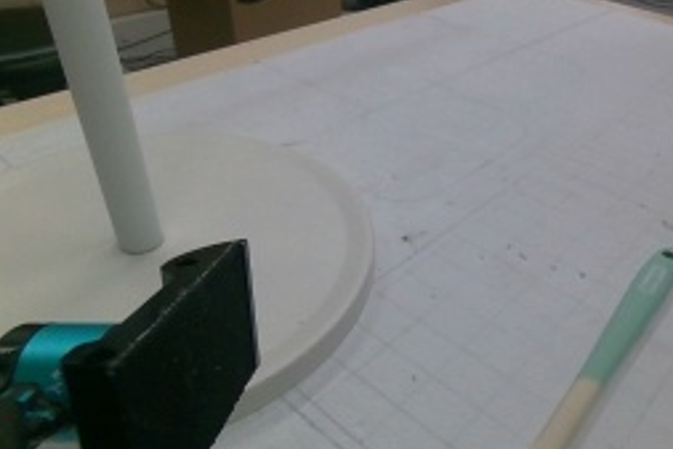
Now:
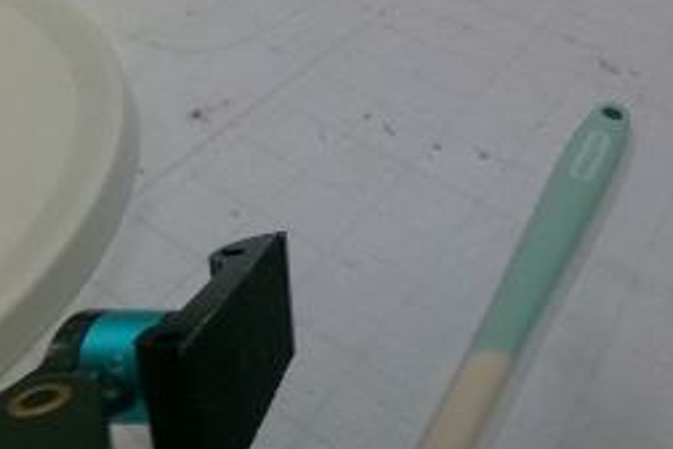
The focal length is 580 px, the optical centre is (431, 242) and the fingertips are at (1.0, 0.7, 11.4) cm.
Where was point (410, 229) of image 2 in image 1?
[538, 314]
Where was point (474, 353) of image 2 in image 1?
[578, 381]
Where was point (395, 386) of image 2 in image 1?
[531, 395]
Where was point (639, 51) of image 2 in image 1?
out of view
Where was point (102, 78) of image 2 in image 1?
[358, 213]
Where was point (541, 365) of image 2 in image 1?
[619, 394]
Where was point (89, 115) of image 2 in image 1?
[352, 234]
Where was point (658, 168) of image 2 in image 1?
out of view
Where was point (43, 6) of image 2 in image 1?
[318, 170]
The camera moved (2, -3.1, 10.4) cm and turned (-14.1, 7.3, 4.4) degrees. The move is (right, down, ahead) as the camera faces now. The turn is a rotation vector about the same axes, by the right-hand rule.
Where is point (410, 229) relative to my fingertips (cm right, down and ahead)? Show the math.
Same point in image 1: (538, 314)
Lens distortion: small
Without the rotation = (538, 314) rotated by (14.1, -7.3, -4.4) degrees = (462, 165)
Parallax in y = 165 - 229 = -64 px
Pixels from centre = 165 - 242 = -77 px
Depth = (focal length × move down - pixels from centre × move ahead) / parallax = (580 × (-3.1) - (-77) × 10.4) / (-64) = (-1798 - (-800.8)) / (-64) = -997.2 / (-64) = 15.6 cm
Right of the camera = (x - centre x) × depth / focal length = (410 - 431) × 15.6 / 580 = -0.6 cm
Down from the camera = (y - centre y) × depth / focal length = (229 - 242) × 15.6 / 580 = -0.3 cm
Offset = (right, down, depth) - fingertips = (-0.6, -0.3, 15.6) - (1.0, 0.7, 11.4) = (-1.6, -1.0, 4.2) cm
Between the fingers? no
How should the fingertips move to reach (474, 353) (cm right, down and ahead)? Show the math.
Same point in image 1: (578, 381)
Lens distortion: small
Without the rotation = (578, 381) rotated by (14.1, -7.3, -4.4) degrees = (503, 226)
Parallax in y = 226 - 353 = -127 px
Pixels from centre = 226 - 242 = -16 px
Depth = (focal length × move down - pixels from centre × move ahead) / parallax = (580 × (-3.1) - (-16) × 10.4) / (-127) = (-1798 - (-166.4)) / (-127) = -1631.6 / (-127) = 12.8 cm
Right of the camera = (x - centre x) × depth / focal length = (474 - 431) × 12.8 / 580 = 0.9 cm
Down from the camera = (y - centre y) × depth / focal length = (353 - 242) × 12.8 / 580 = 2.4 cm
Offset = (right, down, depth) - fingertips = (0.9, 2.4, 12.8) - (1.0, 0.7, 11.4) = (-0.1, 1.7, 1.4) cm
Between the fingers? no
